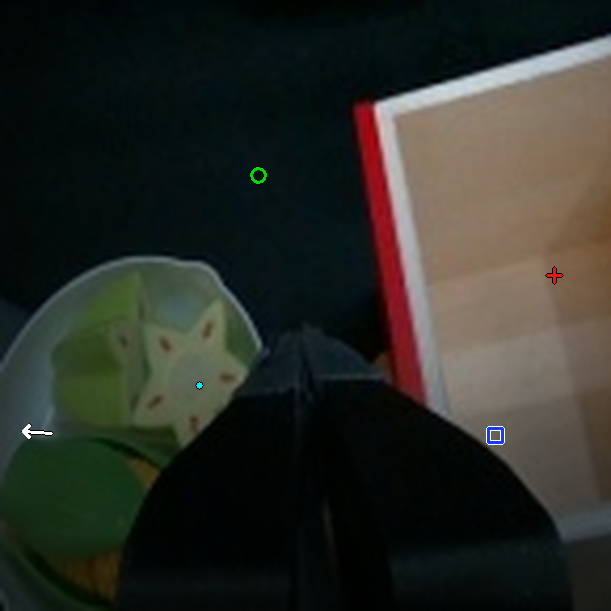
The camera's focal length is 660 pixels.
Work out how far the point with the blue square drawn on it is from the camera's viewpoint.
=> 25.6 cm
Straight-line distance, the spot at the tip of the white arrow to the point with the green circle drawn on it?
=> 13.9 cm
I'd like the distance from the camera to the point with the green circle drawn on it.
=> 32.1 cm
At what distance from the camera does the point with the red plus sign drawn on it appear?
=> 27.9 cm
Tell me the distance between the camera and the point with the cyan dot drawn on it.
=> 25.2 cm
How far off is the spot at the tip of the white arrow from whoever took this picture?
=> 26.4 cm
